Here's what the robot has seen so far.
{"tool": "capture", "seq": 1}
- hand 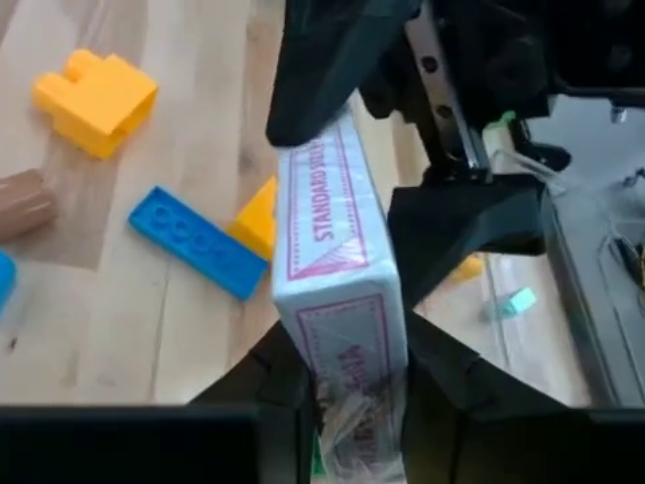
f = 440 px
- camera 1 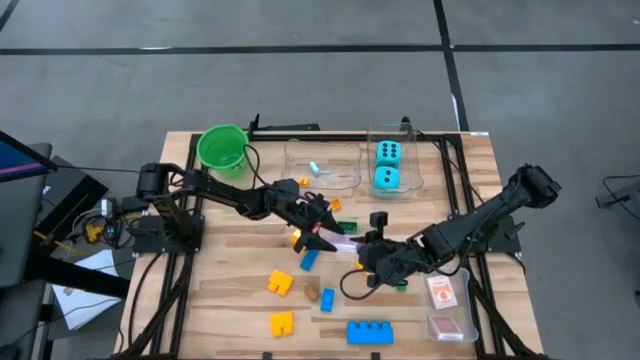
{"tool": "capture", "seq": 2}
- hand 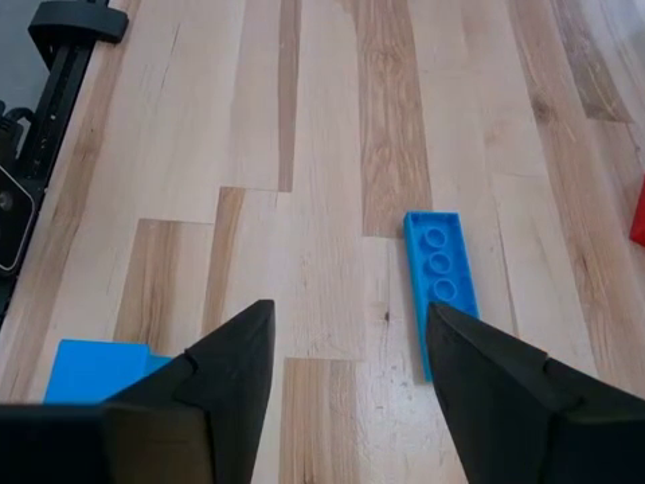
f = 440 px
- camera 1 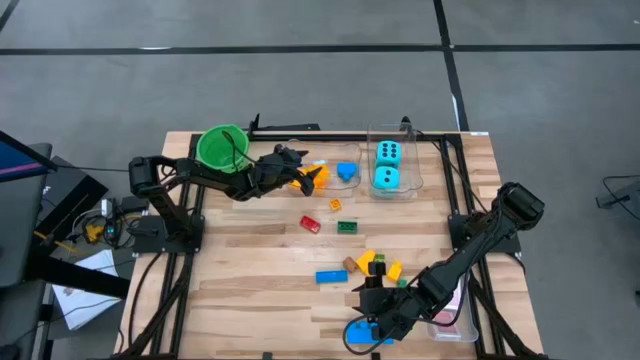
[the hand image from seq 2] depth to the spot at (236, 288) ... 23.9 centimetres
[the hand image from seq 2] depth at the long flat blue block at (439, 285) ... 24.6 centimetres
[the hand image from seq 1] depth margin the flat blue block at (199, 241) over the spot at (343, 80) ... 19.0 centimetres
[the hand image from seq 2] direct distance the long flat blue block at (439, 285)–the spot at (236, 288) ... 11.4 centimetres
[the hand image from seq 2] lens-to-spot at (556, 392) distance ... 6.3 centimetres
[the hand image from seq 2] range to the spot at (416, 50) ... 34.2 centimetres
